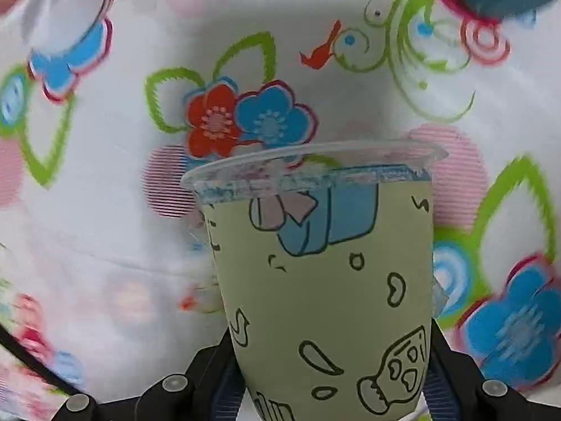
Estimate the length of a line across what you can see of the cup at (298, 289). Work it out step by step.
Real size ≈ 5.2 cm
Edge pixels: (220, 292), (432, 286)
Size in pixels = √((432 - 220)² + (292 - 286)²) = 212 px
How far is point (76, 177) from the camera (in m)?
0.161
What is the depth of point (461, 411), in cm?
6.8
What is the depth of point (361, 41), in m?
0.157
